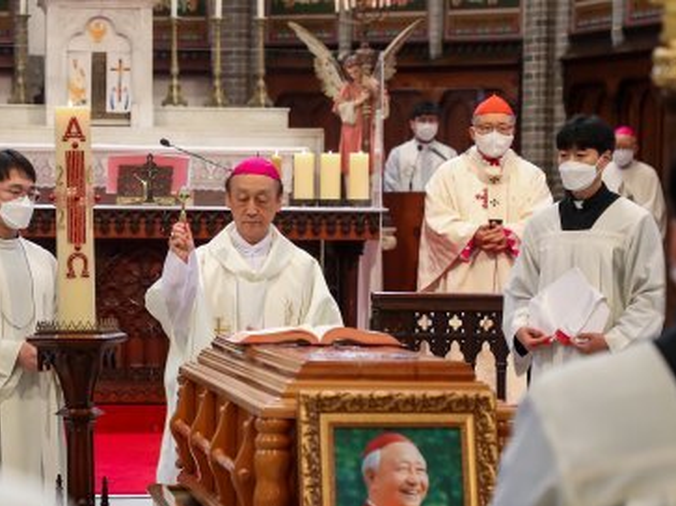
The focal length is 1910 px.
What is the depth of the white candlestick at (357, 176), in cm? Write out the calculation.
Edges: (358, 152), (358, 201)
Actual span ≈ 25.7 cm
Span in pixels = 201 - 152 = 49 px
Depth = focal length × actual span / span in pixels = 1910 × 25.7 / 49 = 1001.8 cm
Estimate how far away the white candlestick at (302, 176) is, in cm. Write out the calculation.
Edges: (303, 151), (303, 201)
Actual span ≈ 25.9 cm
Span in pixels = 201 - 151 = 50 px
Depth = focal length × actual span / span in pixels = 1910 × 25.9 / 50 = 989.4 cm
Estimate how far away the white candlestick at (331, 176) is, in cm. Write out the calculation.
Edges: (330, 152), (330, 200)
Actual span ≈ 25.5 cm
Span in pixels = 200 - 152 = 48 px
Depth = focal length × actual span / span in pixels = 1910 × 25.5 / 48 = 1014.7 cm
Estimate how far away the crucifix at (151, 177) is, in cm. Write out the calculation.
Edges: (146, 154), (167, 194)
Actual span ≈ 24.6 cm
Span in pixels = √((167 - 146)² + (194 - 154)²) = 45 px
Depth = focal length × actual span / span in pixels = 1910 × 24.6 / 45 = 1044.1 cm
